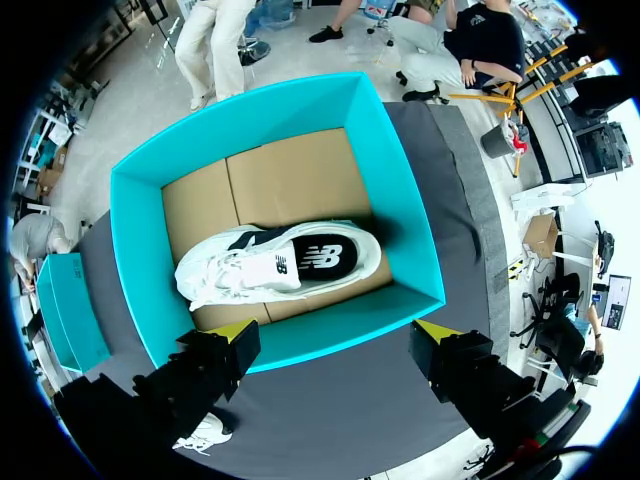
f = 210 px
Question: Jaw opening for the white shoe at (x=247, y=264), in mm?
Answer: 82mm.

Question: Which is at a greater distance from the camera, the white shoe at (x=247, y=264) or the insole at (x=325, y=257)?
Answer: The insole.

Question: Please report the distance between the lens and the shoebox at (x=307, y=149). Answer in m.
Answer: 0.316m.

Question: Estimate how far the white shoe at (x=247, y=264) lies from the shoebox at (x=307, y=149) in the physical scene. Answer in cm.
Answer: 20.9cm.

